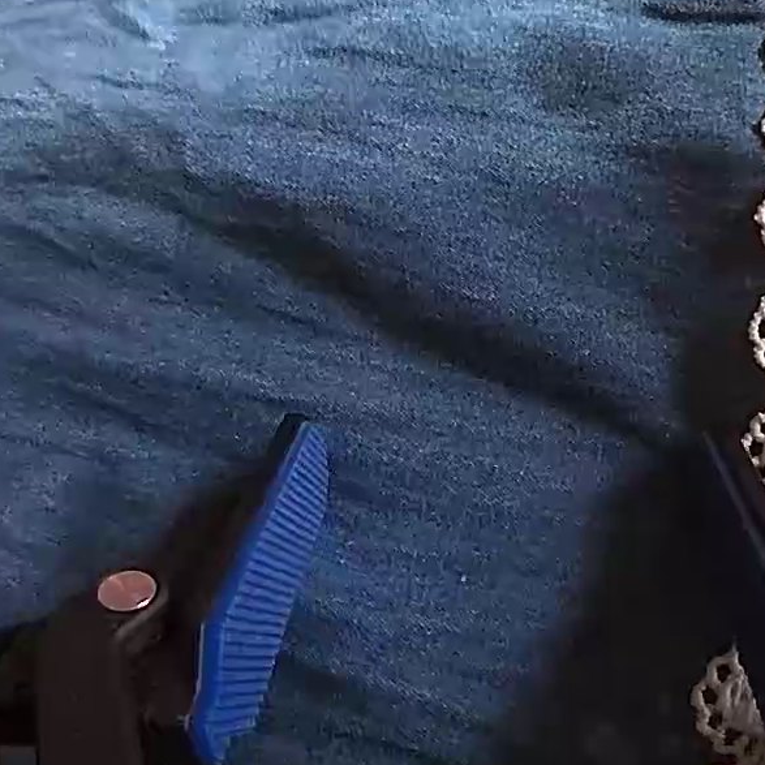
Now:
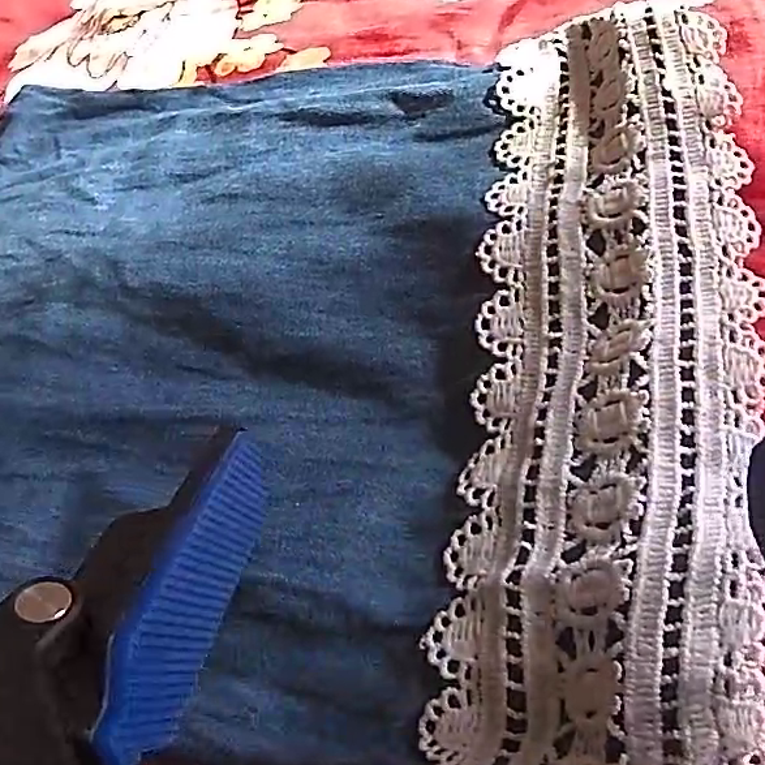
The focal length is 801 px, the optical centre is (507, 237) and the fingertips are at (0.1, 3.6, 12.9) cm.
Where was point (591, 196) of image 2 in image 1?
out of view
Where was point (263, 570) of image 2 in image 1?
[391, 681]
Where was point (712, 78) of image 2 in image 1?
out of view
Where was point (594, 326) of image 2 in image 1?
out of view
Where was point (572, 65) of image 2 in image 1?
out of view
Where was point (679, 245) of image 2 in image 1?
out of view
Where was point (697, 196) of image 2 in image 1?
out of view
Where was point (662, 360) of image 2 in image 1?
out of view
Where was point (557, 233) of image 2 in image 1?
out of view
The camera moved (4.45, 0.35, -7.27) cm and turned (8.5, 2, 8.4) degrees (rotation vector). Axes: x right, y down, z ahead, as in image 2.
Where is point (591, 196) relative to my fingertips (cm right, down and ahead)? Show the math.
Match in image 1: out of view, so can't triangulate
Estimated depth ≈ 19.7 cm
Right of the camera = (x - centre x) · depth / focal length = (591 - 507) · 19.7 / 801 = 2.1 cm
Down from the camera = (y - centre y) · depth / focal length = (196 - 237) · 19.7 / 801 = -1.0 cm
From the fingertips = (right, down, depth) - fingertips = (2.1, -1.0, 19.7) - (0.1, 3.6, 12.9) = (2.0, -4.6, 6.8) cm
Between the fingers? no
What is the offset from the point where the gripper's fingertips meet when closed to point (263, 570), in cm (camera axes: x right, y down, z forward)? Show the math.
Match in image 1: (391, 681)
Lens distortion: significant, but it mostly cancels in the depth
Without the rotation = (391, 681) rotated by (-8.5, -2, -8.4) degrees = (432, 870)
Shift in y = 870 - 570 = 300 px
Pixels from centre = 870 - 237 = 633 px
Depth = (focal length · move down - pixels from centre · move ahead) / shift = (801 · 0.35 - 633 · (-7.27)) / 300 = (280.35 - (-4601.91)) / 300 = 4882.26 / 300 = 16.3 cm
Right of the camera ≈ -5.5 cm
Down from the camera ≈ 7.5 cm
From the fingertips = (right, down, depth) - fingertips = (-5.5, 7.5, 16.3) - (0.1, 3.6, 12.9) = (-5.6, 3.9, 3.4) cm
Between the fingers? no
